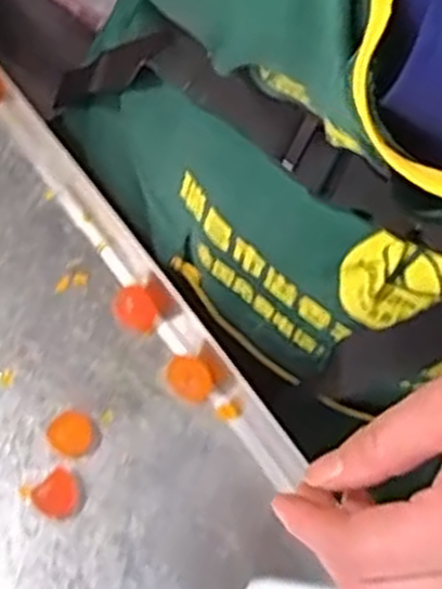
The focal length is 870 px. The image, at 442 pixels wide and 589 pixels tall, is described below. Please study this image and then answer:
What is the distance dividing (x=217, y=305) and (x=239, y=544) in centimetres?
12.2

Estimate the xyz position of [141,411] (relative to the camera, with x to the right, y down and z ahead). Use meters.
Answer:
(-0.045, 0.064, 0.483)

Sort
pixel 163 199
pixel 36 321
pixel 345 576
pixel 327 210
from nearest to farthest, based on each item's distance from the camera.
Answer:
pixel 345 576 < pixel 327 210 < pixel 163 199 < pixel 36 321

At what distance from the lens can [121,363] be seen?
49.1cm

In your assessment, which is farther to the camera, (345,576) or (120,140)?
(120,140)

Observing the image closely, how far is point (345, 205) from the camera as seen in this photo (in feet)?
1.125

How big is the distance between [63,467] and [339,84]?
294 mm

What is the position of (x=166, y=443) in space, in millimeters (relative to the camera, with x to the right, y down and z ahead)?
(-31, 80, 479)

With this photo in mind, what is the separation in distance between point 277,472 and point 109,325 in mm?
121

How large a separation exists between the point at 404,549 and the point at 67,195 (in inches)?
12.21

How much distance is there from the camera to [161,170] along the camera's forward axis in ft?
1.374

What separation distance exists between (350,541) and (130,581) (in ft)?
0.611

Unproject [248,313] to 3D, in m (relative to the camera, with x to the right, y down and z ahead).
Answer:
(0.013, 0.009, 0.456)

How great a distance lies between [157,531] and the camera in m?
0.461

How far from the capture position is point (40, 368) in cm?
48.6

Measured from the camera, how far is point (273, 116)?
0.344 metres

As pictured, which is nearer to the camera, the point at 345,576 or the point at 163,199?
the point at 345,576

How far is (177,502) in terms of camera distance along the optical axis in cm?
46.8

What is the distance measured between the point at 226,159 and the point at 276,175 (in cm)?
2.6

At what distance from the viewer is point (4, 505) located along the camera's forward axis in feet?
1.508

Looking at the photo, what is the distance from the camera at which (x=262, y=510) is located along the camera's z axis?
0.469m

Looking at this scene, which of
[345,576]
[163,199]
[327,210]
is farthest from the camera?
[163,199]
